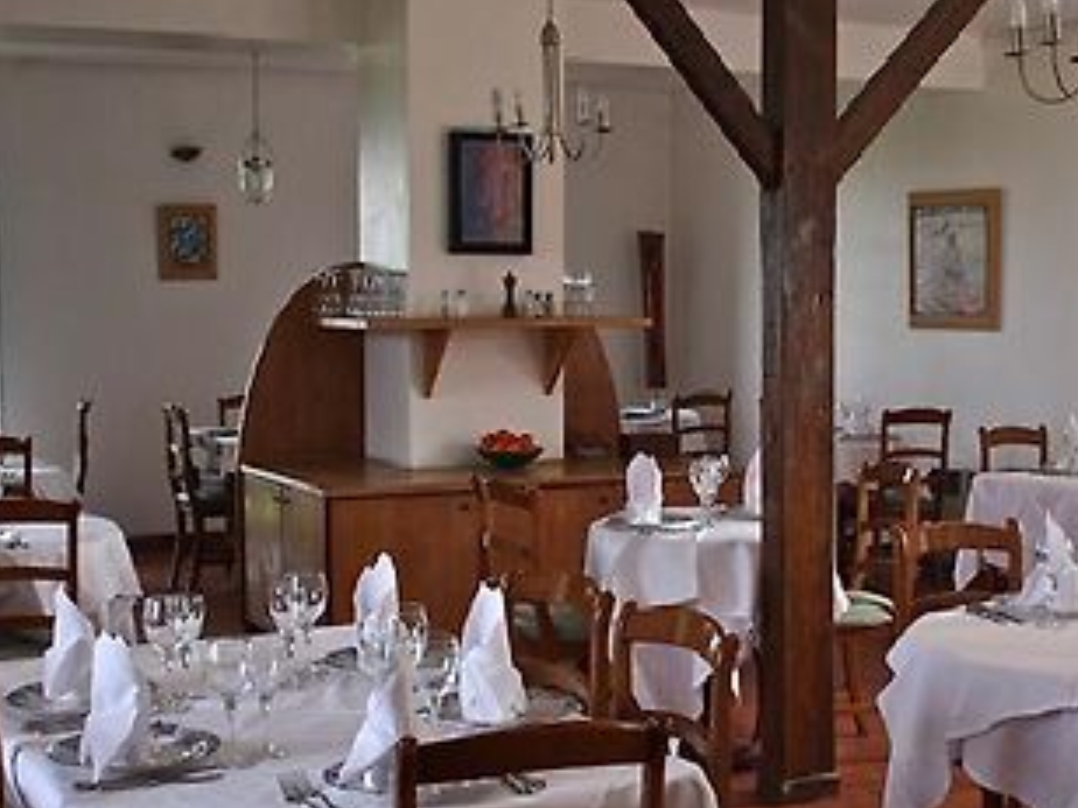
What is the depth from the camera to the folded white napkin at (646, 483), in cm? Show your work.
Opposite edges: (643, 451), (643, 524)
Real size parallel to the image plane ≈ 23.9 cm
Apparent size = 524 - 451 = 73 px
Focal length ≈ 1920 px
Distance = focal length × real size / apparent size = 1920 × 23.9 / 73 = 628.6 cm
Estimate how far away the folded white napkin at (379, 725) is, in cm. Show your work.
Opposite edges: (402, 661), (351, 788)
Real size parallel to the image plane ≈ 21.6 cm
Apparent size = √((402 - 351)² + (788 - 661)²) = 137 px
Distance = focal length × real size / apparent size = 1920 × 21.6 / 137 = 302.7 cm
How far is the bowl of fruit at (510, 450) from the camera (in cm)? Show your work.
Opposite edges: (478, 445), (541, 455)
Real size parallel to the image plane ≈ 25.3 cm
Apparent size = √((541 - 478)² + (455 - 445)²) = 64 px
Distance = focal length × real size / apparent size = 1920 × 25.3 / 64 = 759.0 cm
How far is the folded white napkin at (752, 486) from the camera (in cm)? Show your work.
Opposite edges: (757, 447), (758, 518)
Real size parallel to the image plane ≈ 23.9 cm
Apparent size = √((758 - 757)² + (518 - 447)²) = 71 px
Distance = focal length × real size / apparent size = 1920 × 23.9 / 71 = 646.3 cm
